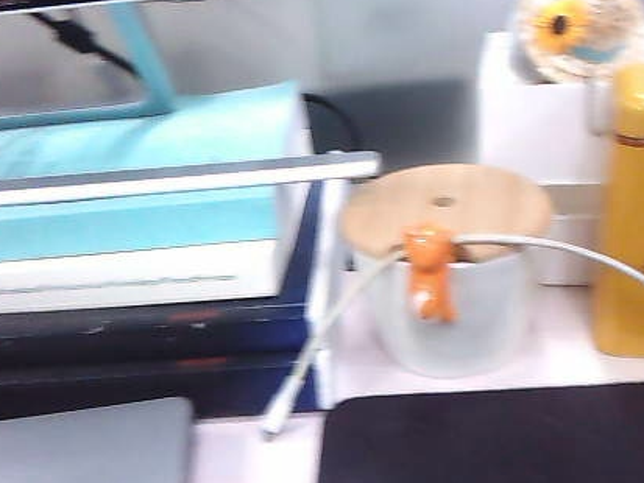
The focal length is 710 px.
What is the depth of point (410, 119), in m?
0.555
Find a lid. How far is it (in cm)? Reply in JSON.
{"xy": [470, 198], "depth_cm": 34.9}
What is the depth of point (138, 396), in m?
0.344
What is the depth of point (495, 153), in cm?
38.1
